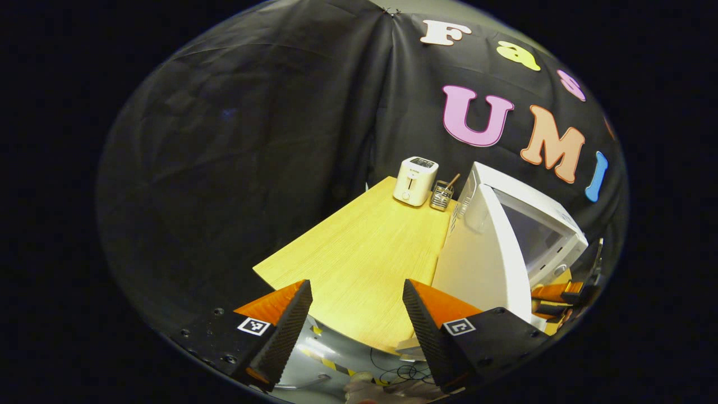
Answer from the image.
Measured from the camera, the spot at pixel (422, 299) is 10.2 centimeters away.
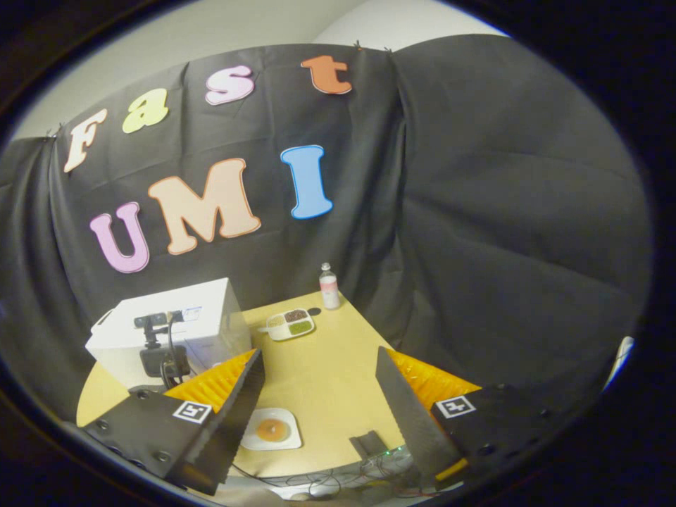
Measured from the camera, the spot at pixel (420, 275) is 91.0 centimeters away.
